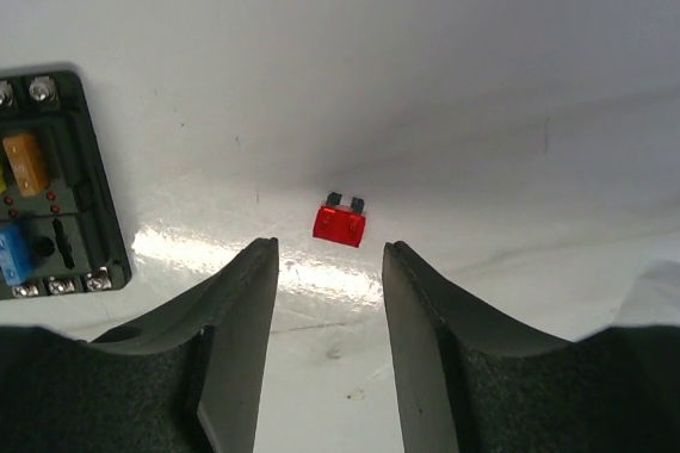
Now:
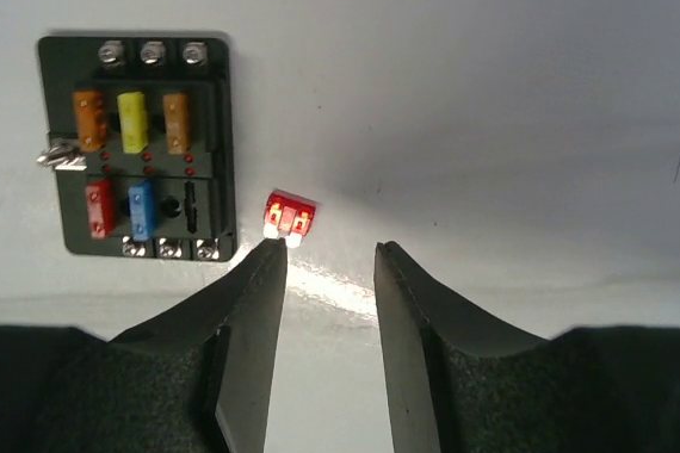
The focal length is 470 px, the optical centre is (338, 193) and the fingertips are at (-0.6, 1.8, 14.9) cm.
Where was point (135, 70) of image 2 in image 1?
out of view
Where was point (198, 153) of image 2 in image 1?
[59, 189]
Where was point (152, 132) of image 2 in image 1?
[7, 176]
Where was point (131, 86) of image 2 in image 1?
out of view
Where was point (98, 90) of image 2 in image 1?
out of view
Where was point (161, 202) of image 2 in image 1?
[33, 242]
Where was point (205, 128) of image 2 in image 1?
[61, 163]
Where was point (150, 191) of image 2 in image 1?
[19, 233]
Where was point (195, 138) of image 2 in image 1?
[53, 175]
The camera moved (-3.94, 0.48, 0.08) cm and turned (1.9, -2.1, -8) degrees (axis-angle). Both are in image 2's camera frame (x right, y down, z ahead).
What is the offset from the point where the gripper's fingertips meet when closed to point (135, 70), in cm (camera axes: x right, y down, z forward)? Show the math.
In image 1: out of view, so can't triangulate
Depth by eye ~ 15.9 cm
Right of the camera = (x - centre x) * depth / focal length = (135 - 338) * 15.9 / 470 = -6.9 cm
Down from the camera = (y - centre y) * depth / focal length = (70 - 193) * 15.9 / 470 = -4.2 cm
Offset = (right, down, depth) - fingertips = (-6.9, -4.2, 15.9) - (-0.6, 1.8, 14.9) = (-6.3, -6.0, 1.0) cm
Between the fingers? no
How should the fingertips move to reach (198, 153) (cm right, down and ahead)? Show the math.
In image 1: (59, 189)
Lens distortion: small
With the camera's turn undone = (59, 189) rotated by (-1.9, 2.1, 8) degrees = (84, 168)
Parallax in x = 84 - 198 = -114 px
Pixels from centre = 84 - 338 = -254 px
Depth = (focal length * move right - pixels from centre * move ahead) / parallax = (470 * (-3.94) - (-254) * 0.08) / (-114) = (-1851.8 - (-20.32)) / (-114) = -1831.48 / (-114) = 16.1 cm
Right of the camera = (x - centre x) * depth / focal length = (198 - 338) * 16.1 / 470 = -4.8 cm
Down from the camera = (y - centre y) * depth / focal length = (153 - 193) * 16.1 / 470 = -1.4 cm
Offset = (right, down, depth) - fingertips = (-4.8, -1.4, 16.1) - (-0.6, 1.8, 14.9) = (-4.2, -3.2, 1.2) cm
Between the fingers? no
